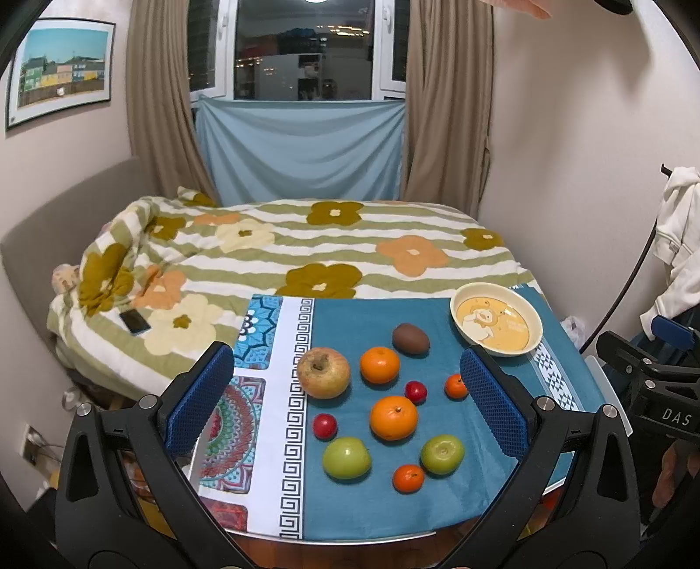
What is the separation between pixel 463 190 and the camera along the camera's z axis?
1577 mm

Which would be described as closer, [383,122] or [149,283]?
[149,283]

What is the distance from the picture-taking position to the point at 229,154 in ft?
4.83

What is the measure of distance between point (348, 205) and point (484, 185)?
873 millimetres

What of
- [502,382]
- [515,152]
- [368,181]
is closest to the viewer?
[502,382]

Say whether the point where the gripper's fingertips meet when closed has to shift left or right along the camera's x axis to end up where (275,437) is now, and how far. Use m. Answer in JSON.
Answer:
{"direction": "left", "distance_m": 0.094}

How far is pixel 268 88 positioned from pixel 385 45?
0.76 metres

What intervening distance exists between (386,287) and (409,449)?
61.9 cm

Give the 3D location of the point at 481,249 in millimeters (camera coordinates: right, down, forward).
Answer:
(578, -79, 1068)

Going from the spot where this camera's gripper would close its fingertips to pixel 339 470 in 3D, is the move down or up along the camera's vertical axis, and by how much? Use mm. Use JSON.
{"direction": "down", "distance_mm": 186}

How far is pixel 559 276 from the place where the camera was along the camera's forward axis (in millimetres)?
910

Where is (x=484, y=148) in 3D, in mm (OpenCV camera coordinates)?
(809, -711, 1347)

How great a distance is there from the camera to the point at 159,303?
29.31 inches

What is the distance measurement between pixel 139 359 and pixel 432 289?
3.056 ft

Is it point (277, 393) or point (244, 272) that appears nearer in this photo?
point (277, 393)

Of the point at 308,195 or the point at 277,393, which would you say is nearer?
the point at 277,393

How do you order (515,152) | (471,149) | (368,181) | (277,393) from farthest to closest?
(368,181) → (471,149) → (515,152) → (277,393)

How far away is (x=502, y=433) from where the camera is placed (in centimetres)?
6.9

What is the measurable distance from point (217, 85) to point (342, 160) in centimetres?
96.2

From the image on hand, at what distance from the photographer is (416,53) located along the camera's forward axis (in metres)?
1.10

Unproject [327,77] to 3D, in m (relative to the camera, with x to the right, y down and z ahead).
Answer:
(-0.123, -1.156, 1.341)

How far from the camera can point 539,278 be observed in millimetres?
1049

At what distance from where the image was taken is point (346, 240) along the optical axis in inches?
43.60

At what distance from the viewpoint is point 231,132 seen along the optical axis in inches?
55.00

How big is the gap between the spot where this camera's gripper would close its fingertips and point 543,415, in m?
0.10

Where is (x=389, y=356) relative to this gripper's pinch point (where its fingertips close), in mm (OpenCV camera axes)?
(58, 91, 235)

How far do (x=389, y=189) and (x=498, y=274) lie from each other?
1026 mm
